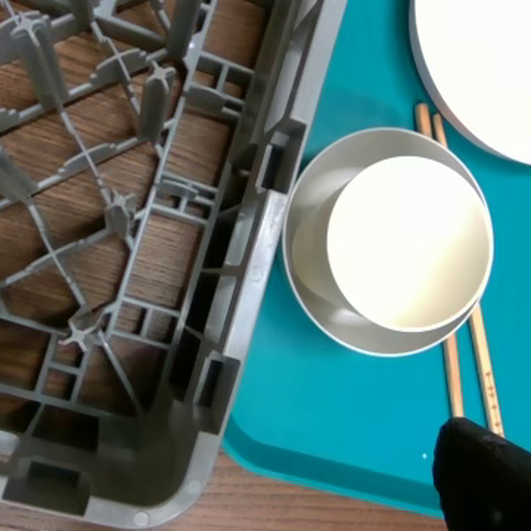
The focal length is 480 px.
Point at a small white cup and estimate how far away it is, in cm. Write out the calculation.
Pixel: (394, 241)
Edge pixels: (321, 205), (487, 278)
Apparent size = √((487 − 321)² + (278 − 205)²) = 181 px
Real size ≈ 8.0 cm
Depth = focal length × real size / apparent size = 480 × 8.0 / 181 = 21.2 cm
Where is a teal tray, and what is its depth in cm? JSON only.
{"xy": [339, 418], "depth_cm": 29.2}
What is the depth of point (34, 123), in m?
0.265
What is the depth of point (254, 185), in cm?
20.6
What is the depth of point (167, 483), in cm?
18.4
